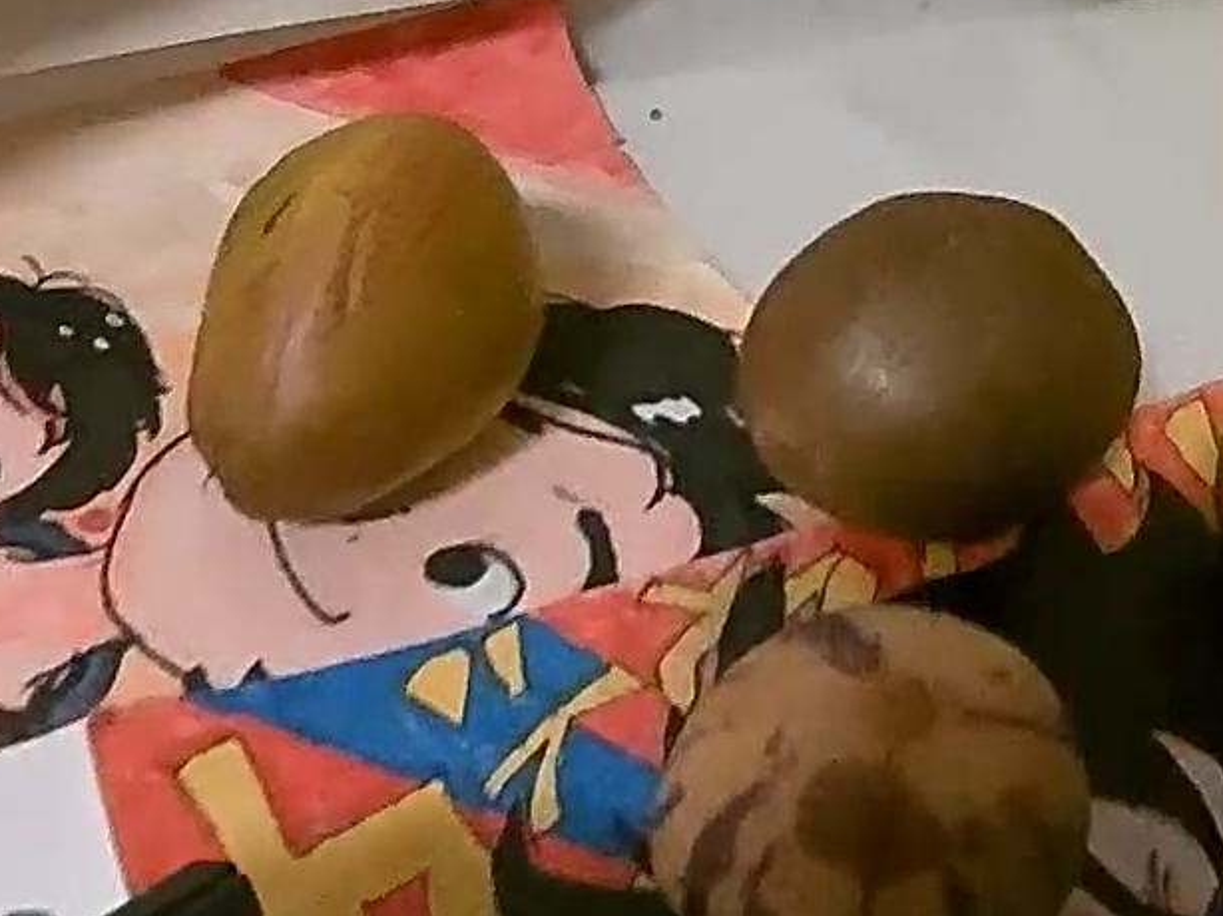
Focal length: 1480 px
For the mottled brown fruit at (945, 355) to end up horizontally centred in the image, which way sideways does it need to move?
Left.
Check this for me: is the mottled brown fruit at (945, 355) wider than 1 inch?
Yes.
